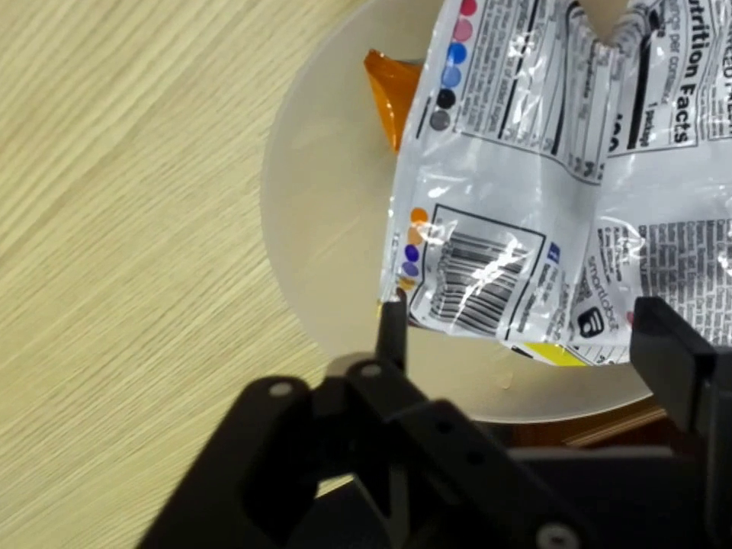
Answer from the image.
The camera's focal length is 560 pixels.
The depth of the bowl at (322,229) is 24.8 cm.
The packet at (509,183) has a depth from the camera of 16.7 cm.
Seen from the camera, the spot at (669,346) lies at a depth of 13.4 cm.
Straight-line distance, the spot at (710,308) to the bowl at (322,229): 15.4 cm.
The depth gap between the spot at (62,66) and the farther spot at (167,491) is 17.9 cm.
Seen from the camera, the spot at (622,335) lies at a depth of 17.8 cm.
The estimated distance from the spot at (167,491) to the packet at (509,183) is 40.9 cm.
